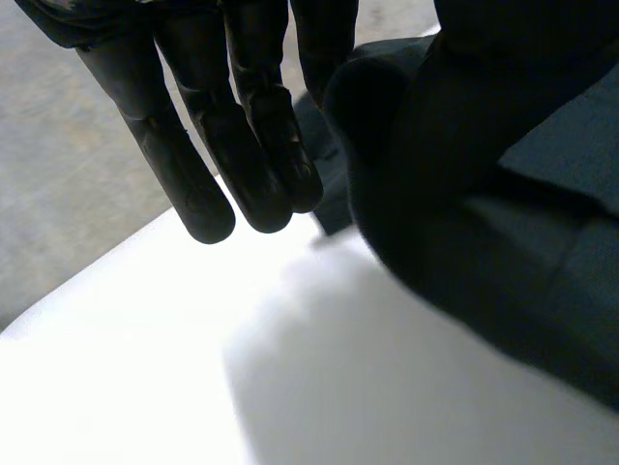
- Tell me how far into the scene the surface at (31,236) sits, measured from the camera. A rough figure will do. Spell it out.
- five hundred thirty-one millimetres
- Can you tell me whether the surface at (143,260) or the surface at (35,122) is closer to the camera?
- the surface at (143,260)
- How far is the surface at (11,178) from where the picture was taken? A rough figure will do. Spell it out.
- five hundred six millimetres
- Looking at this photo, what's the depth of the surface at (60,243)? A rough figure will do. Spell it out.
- five hundred forty-nine millimetres
